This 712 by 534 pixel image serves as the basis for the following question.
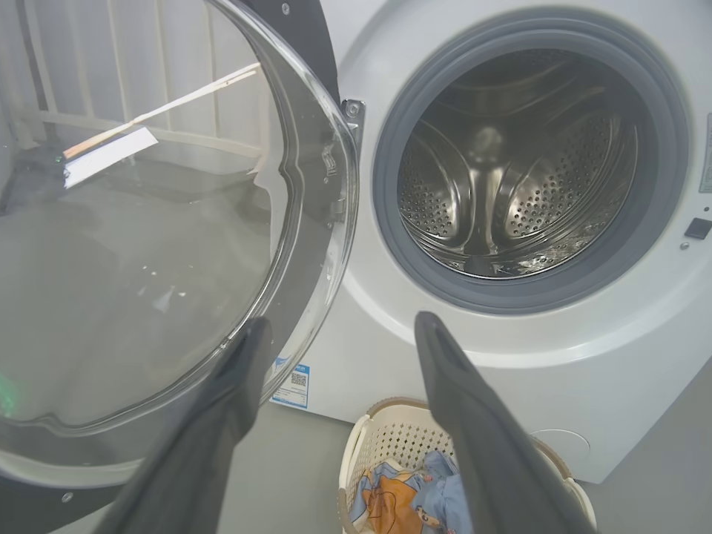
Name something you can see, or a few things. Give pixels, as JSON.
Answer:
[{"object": "steel drum", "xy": [508, 170]}]

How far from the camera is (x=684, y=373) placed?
44.6cm

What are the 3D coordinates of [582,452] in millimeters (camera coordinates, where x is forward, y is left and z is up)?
(548, -333, -274)

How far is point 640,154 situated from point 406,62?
0.242 m

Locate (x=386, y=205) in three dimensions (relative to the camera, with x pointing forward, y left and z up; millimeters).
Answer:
(417, -34, 69)

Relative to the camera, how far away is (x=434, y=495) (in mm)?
440

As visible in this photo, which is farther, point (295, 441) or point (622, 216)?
point (295, 441)

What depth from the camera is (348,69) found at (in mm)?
353

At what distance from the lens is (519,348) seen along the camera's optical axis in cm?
49.7

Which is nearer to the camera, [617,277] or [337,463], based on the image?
[617,277]

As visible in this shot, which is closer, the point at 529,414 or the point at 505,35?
the point at 505,35

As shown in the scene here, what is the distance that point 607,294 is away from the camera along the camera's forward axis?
0.435 meters

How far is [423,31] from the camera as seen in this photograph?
13.14 inches

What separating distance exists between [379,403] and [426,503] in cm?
13.1

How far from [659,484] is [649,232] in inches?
19.22

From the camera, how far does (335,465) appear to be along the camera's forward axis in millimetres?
572

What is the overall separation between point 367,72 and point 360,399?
45.4 centimetres

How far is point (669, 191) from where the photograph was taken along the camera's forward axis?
361mm
